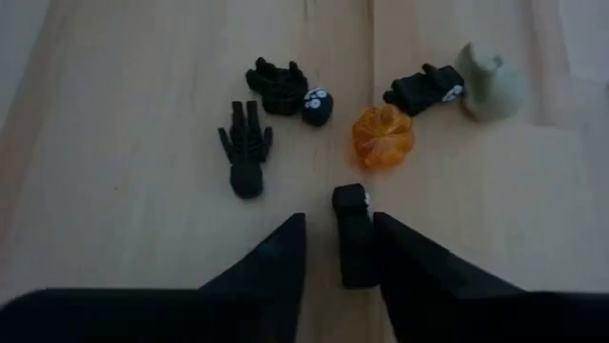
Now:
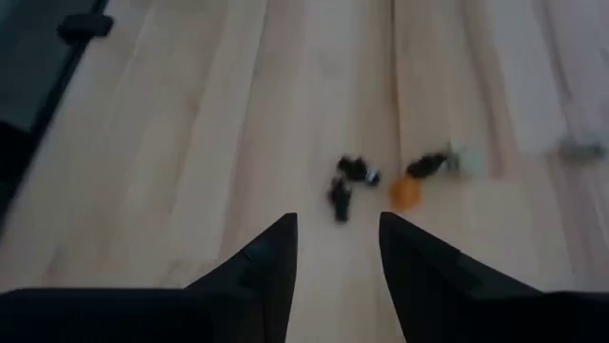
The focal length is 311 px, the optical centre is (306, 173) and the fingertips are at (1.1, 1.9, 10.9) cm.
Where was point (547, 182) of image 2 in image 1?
out of view
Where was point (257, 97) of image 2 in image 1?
out of view
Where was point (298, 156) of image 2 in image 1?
[166, 56]
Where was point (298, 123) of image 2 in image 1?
out of view
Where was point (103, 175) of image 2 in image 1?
out of view
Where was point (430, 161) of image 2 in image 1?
[434, 79]
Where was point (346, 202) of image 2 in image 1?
[262, 156]
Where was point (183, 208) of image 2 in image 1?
out of view
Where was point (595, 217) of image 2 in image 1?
out of view
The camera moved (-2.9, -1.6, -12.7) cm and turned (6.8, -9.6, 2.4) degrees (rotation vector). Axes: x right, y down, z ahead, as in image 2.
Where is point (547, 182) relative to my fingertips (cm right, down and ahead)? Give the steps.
Same point in image 1: out of view, so can't triangulate
Depth ≈ 23.7 cm
Right of the camera ≈ 18.7 cm
Down from the camera ≈ 0.7 cm
Offset = (right, down, depth) - fingertips = (18.7, 0.7, 23.7) - (1.1, 1.9, 10.9) = (17.6, -1.2, 12.8) cm
Between the fingers? no
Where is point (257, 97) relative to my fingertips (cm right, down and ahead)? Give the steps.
Same point in image 1: out of view, so can't triangulate
Depth ≈ 29.3 cm
Right of the camera = (x - centre x) · depth / focal length = (257 - 306) · 29.3 / 311 = -4.6 cm
Down from the camera = (y - centre y) · depth / focal length = (97 - 173) · 29.3 / 311 = -7.2 cm
Offset = (right, down, depth) - fingertips = (-4.6, -7.2, 29.3) - (1.1, 1.9, 10.9) = (-5.7, -9.1, 18.4) cm
Between the fingers? no
